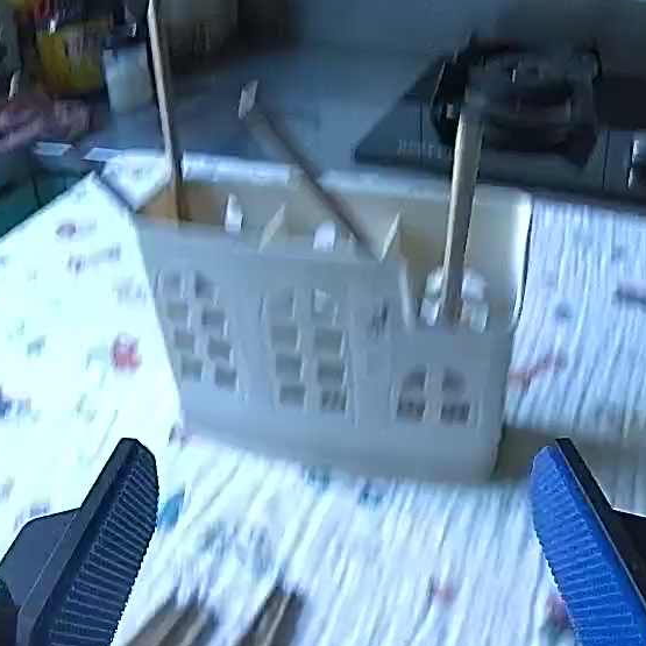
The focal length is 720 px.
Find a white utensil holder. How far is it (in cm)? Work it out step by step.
Location: (298, 342)
Opposite edges: (154, 306), (513, 338)
Size in pixels = √((513 − 154)² + (338 − 306)²) = 360 px
Real size ≈ 18.3 cm
Distance from the camera = focal length × real size ÷ size in pixels = 720 × 18.3 ÷ 360 = 36.6 cm
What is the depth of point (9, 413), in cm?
43.6
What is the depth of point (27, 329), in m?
0.514
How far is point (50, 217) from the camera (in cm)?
67.4
